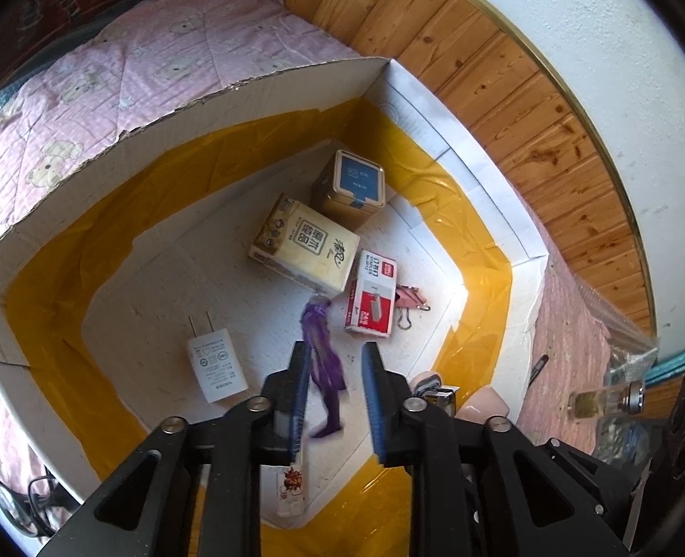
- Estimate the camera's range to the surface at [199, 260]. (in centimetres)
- 18.8 centimetres
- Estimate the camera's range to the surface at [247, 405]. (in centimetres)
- 7.6 centimetres
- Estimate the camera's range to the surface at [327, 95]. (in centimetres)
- 17.4 centimetres
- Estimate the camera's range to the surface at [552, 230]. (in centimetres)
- 50.1 centimetres
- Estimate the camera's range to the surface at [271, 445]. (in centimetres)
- 6.6 centimetres
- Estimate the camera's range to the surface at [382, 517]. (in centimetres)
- 12.3 centimetres
